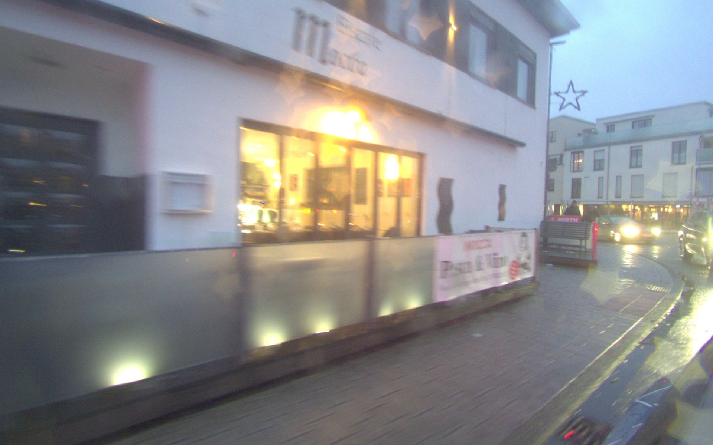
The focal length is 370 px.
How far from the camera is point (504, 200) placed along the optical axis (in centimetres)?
1067

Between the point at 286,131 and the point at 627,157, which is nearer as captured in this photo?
the point at 286,131

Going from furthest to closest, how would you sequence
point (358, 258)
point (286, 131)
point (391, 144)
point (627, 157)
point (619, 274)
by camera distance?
1. point (627, 157)
2. point (619, 274)
3. point (391, 144)
4. point (286, 131)
5. point (358, 258)

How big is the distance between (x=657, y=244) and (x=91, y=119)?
2087cm

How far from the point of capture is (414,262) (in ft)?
14.9

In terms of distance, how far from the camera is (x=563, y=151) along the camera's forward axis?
154 ft

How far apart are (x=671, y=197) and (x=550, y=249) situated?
37.8 metres

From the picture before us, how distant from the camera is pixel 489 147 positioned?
9864mm

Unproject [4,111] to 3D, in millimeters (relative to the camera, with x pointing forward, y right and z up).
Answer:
(4299, -4049, 1197)

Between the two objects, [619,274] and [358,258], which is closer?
[358,258]

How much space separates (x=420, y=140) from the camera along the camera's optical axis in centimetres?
780

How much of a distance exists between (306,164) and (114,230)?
763cm

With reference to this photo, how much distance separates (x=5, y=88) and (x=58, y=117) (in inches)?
21.0

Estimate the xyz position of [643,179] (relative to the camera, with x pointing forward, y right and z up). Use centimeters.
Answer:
(4012, 3173, 406)

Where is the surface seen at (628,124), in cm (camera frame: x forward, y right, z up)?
(4247, 3185, 1043)

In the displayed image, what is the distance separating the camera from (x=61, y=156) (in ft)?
15.3

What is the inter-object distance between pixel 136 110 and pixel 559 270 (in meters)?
9.28

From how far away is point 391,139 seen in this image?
23.6ft

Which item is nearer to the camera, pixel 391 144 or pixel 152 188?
pixel 152 188

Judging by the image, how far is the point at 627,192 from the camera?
4127 centimetres

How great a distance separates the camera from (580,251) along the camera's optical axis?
35.5ft

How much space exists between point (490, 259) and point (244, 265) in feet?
11.5

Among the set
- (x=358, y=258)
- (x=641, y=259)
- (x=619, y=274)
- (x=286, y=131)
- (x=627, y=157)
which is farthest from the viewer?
(x=627, y=157)
